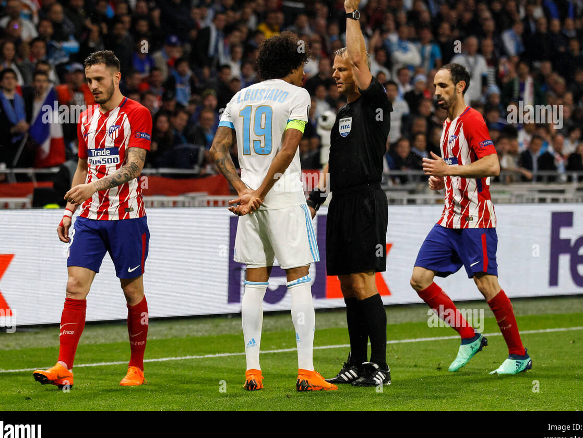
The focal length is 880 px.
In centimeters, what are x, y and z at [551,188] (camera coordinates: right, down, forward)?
(342, -39, 1159)

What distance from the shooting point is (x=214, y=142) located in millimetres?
5637

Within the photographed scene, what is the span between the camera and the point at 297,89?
553 centimetres

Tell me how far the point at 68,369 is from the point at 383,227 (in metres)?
2.25

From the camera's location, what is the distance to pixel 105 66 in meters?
5.81

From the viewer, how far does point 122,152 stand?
5875 millimetres

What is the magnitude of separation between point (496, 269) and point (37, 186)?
5190mm

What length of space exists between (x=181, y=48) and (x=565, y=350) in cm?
744

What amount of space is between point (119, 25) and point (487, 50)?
22.9ft

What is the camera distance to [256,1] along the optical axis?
14.2 m

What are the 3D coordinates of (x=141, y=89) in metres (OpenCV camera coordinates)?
(-2.02, -1.75, 11.91)

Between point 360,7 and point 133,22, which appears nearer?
point 133,22

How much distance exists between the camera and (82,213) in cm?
588

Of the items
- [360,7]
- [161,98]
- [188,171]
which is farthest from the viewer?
[360,7]

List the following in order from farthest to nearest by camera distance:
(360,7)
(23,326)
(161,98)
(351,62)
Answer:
(360,7)
(161,98)
(23,326)
(351,62)

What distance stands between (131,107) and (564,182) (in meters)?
8.39

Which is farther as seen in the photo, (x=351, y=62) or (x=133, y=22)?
(x=133, y=22)

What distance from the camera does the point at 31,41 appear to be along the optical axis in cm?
1112

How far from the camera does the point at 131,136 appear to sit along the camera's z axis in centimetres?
585

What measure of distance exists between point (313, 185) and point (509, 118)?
527 centimetres

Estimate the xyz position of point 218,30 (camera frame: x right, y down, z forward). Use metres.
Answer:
(-1.10, -2.83, 13.27)

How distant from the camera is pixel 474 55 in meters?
15.0

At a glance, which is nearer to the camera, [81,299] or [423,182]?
[81,299]
